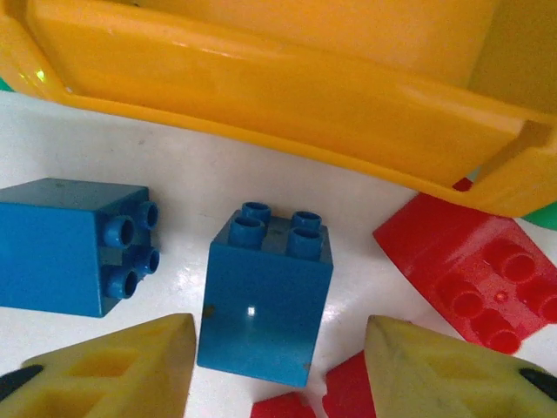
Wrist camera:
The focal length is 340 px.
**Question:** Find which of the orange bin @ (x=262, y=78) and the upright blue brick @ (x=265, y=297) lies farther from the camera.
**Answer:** the upright blue brick

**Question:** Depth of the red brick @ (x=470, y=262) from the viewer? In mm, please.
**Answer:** approx. 94 millimeters

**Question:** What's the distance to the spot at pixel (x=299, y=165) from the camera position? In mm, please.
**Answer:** approx. 110 millimeters

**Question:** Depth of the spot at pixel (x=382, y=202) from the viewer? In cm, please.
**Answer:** approx. 11.0 centimeters

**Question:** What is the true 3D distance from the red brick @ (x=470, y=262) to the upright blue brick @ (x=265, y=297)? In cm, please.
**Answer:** approx. 5.7 centimeters

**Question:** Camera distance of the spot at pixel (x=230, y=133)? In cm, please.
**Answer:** approx. 7.5 centimeters

